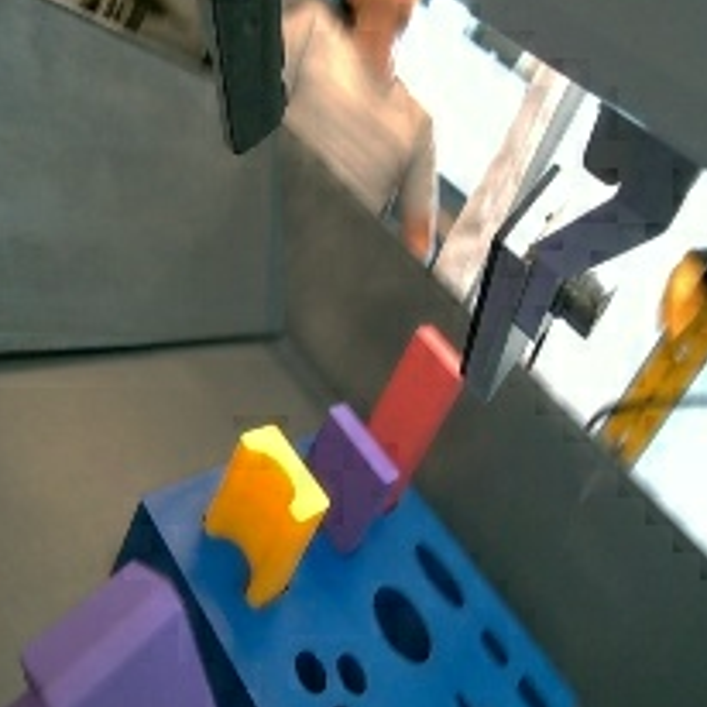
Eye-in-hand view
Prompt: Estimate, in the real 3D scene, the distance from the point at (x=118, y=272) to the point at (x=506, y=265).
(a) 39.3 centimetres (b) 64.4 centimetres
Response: a

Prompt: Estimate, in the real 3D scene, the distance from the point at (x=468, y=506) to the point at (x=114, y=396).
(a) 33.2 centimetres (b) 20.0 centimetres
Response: a

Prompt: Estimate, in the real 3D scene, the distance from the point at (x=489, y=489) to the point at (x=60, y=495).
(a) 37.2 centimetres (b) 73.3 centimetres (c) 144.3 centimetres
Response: a

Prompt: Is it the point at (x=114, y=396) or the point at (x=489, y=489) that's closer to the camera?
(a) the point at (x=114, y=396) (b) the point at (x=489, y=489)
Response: a

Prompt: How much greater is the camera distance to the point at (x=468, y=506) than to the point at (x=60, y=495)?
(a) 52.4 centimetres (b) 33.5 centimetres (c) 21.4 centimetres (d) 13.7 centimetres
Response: c

